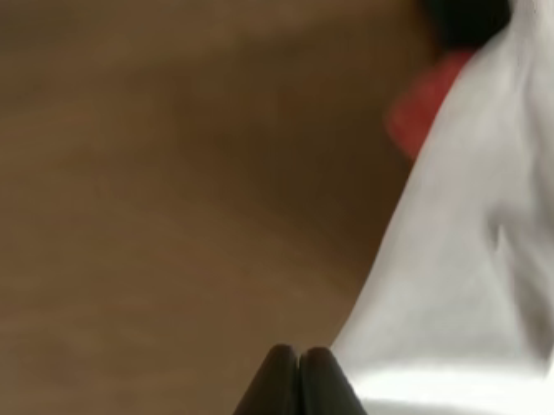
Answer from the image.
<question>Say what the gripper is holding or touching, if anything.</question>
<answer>Nothing clearly held; its tips are beside the white fabric</answer>
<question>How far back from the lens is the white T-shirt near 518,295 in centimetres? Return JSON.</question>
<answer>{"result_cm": 28.3}</answer>
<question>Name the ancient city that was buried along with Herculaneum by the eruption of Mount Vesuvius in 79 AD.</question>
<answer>Pompeii</answer>
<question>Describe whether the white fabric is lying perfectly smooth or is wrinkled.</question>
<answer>The white fabric is wrinkled, with soft folds on its right side.</answer>
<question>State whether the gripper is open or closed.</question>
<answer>Closed, or very nearly so</answer>
